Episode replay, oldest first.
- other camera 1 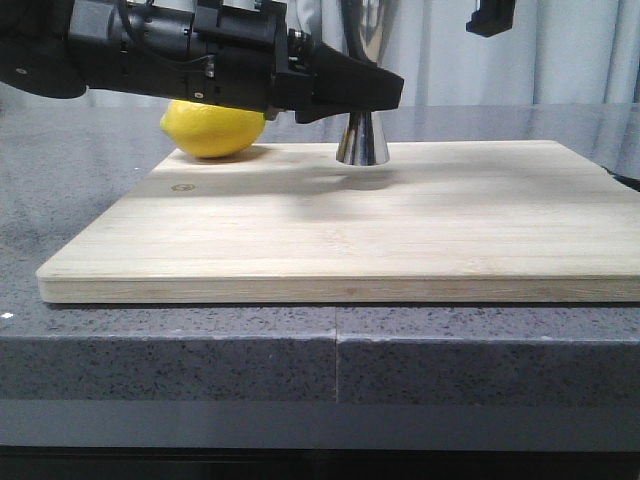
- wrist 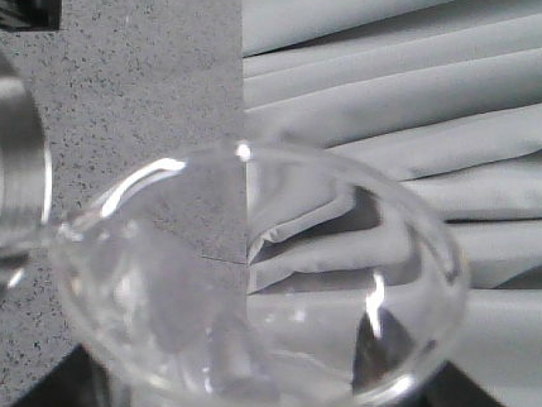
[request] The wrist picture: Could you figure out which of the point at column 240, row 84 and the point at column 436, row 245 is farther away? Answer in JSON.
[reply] {"answer": "point at column 240, row 84"}
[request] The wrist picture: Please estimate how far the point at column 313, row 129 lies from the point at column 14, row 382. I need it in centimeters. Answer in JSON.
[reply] {"answer_cm": 34.5}
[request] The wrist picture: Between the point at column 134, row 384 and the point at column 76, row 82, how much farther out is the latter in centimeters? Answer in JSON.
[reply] {"answer_cm": 25.4}
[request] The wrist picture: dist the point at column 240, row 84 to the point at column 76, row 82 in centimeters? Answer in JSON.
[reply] {"answer_cm": 24.8}
